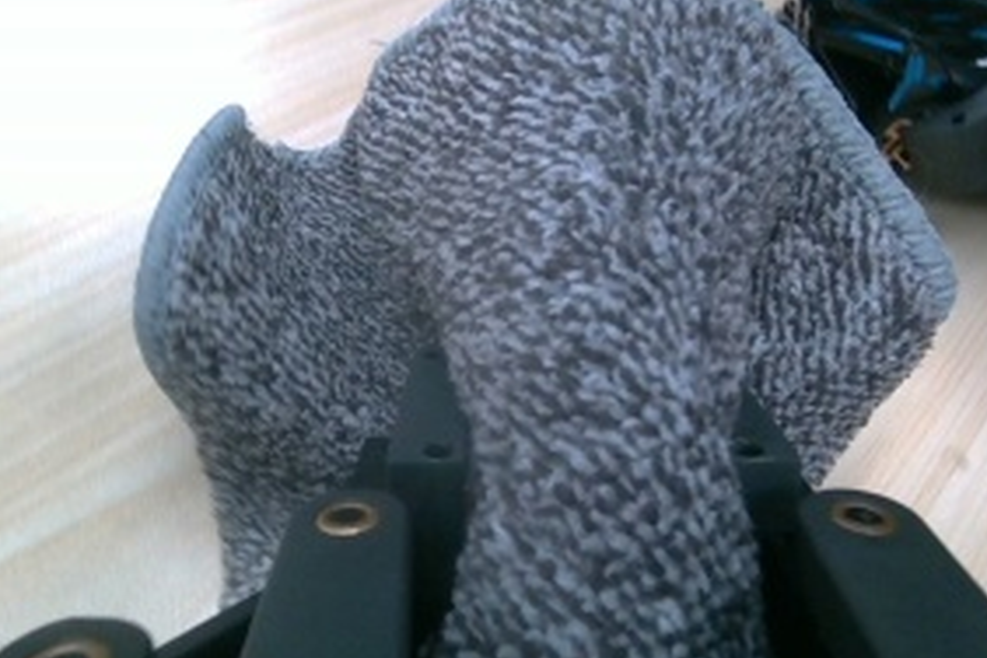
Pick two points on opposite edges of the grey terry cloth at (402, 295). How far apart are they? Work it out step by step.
Physical size ≈ 10.0 cm
Edges: (160, 207), (837, 454)
Size in the image = √((837 - 160)² + (454 - 207)²) = 721 px
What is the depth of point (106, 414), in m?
0.143
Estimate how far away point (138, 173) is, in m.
0.177
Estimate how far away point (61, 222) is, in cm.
16.6
